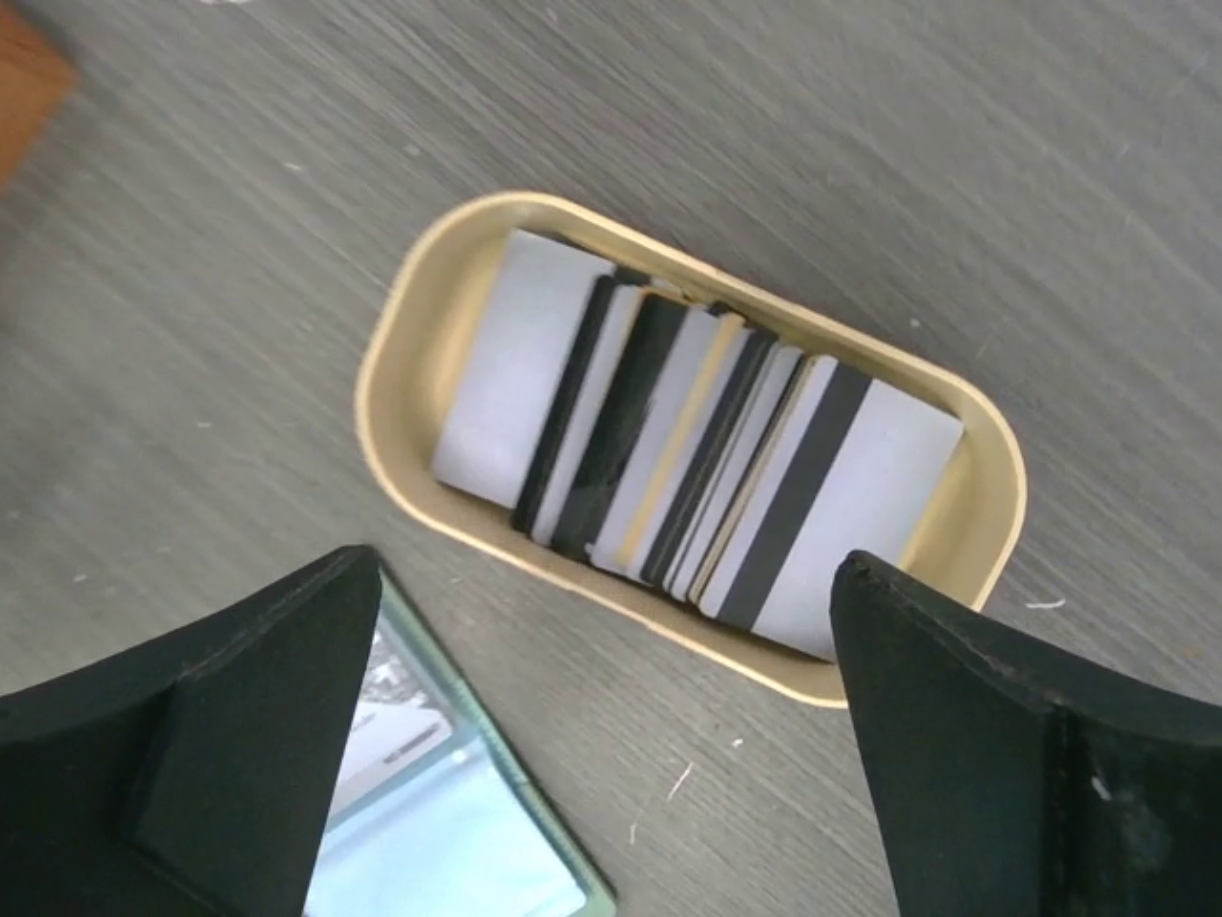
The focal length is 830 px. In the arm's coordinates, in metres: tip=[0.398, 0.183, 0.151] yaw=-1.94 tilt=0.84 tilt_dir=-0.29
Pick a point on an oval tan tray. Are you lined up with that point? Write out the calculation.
Oval tan tray: pixel (388, 362)
Spot straight below the gripper: (634, 514)
Error right in the image ≈ -0.074 m
Error up in the image ≈ 0.047 m
Image right, in the arm's axes = (cos(yaw), sin(yaw)) = (cos(-1.94), sin(-1.94)) = (-0.361, -0.933)
Image up, in the arm's axes = (-sin(yaw), cos(yaw)) = (0.933, -0.361)
Move = error right * image right + error up * image up = -0.074 * (-0.361, -0.933) + 0.047 * (0.933, -0.361) = (0.071, 0.052) m
Goal = tip + move = (0.398, 0.183) + (0.071, 0.052) = (0.469, 0.235) m
Length of the move = sqrt(0.071^2 + 0.052^2) = 0.088 m
Lined up (within 0.02 m)? 0.088 >= 0.02, so no
